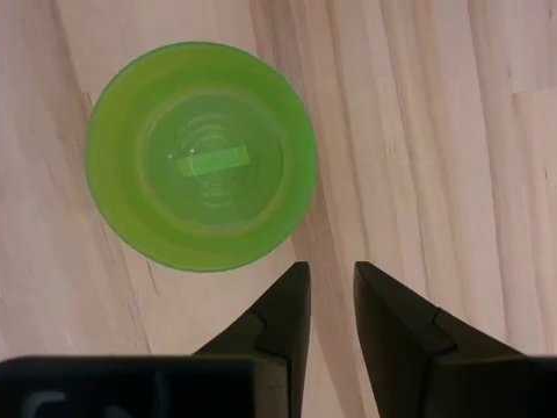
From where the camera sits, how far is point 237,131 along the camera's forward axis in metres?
0.238

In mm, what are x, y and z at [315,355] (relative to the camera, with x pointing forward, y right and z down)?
(269, 27, 106)

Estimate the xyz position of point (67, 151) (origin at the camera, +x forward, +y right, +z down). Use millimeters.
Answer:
(248, -134, -37)

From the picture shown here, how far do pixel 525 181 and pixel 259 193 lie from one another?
19.4 cm

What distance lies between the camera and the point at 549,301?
278mm

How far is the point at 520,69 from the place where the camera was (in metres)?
0.255

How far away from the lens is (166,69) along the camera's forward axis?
0.674ft

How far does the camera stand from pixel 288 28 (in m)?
0.243

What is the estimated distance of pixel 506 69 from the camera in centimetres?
25.4

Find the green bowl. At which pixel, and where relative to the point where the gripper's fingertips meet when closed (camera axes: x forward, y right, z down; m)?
(200, 157), offset (0.130, -0.065, -0.052)

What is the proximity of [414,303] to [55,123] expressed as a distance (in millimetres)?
250

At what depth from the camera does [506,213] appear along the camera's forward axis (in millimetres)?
267

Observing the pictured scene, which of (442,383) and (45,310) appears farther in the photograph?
(45,310)

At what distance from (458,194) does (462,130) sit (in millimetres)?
45

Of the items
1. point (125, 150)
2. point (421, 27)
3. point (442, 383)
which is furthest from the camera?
point (421, 27)

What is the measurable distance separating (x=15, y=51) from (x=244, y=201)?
6.57 inches

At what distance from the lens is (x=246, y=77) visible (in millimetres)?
228

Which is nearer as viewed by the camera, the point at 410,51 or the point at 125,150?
the point at 125,150
